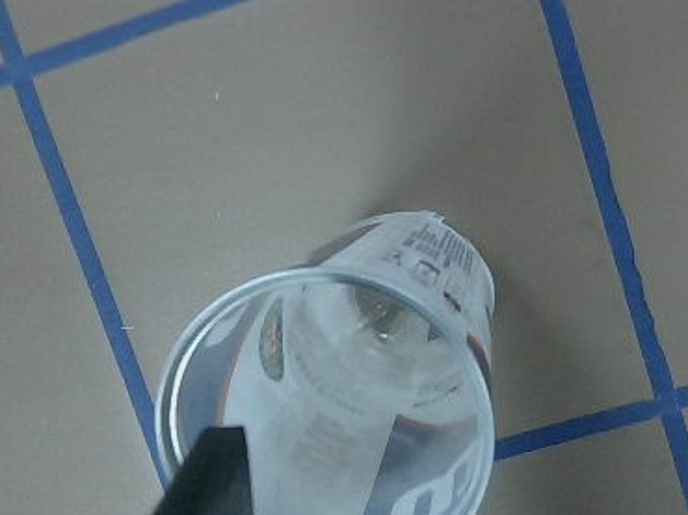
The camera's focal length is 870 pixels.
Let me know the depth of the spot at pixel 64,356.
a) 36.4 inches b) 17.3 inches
b)
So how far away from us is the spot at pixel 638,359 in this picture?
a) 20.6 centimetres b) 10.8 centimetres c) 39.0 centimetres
c)
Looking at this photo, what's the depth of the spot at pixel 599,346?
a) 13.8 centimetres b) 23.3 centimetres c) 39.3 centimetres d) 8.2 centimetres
c)
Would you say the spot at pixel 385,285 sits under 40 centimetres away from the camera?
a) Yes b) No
a)
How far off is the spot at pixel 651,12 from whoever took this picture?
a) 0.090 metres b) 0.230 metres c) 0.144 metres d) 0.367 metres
d)
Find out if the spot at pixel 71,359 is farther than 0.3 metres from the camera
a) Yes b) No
a)
